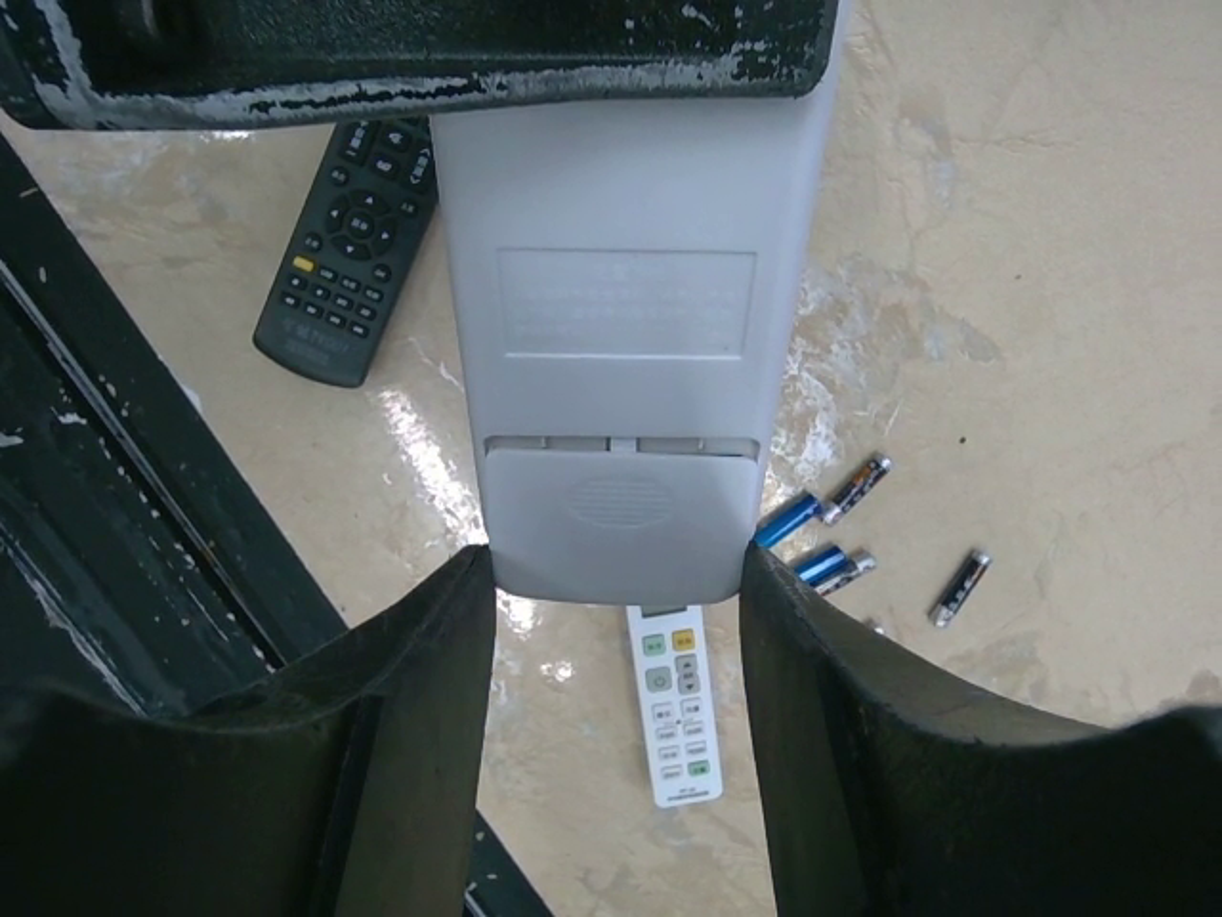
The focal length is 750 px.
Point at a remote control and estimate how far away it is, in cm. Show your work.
Location: (669, 635)
Edges: (642, 707), (710, 699)
Span in the image = √((710 − 642)² + (707 − 699)²) = 68 px
Physical span ≈ 3.3 cm
Distance from the camera = focal length × physical span ÷ span in the image = 750 × 3.3 ÷ 68 = 36.4 cm
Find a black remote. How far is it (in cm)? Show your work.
Location: (371, 201)
Edges: (298, 220), (409, 265)
Span in the image = √((409 − 298)² + (265 − 220)²) = 120 px
Physical span ≈ 4.6 cm
Distance from the camera = focal length × physical span ÷ span in the image = 750 × 4.6 ÷ 120 = 28.7 cm
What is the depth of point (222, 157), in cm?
30.9
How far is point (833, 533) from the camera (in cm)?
37.0
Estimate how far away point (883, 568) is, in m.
0.376
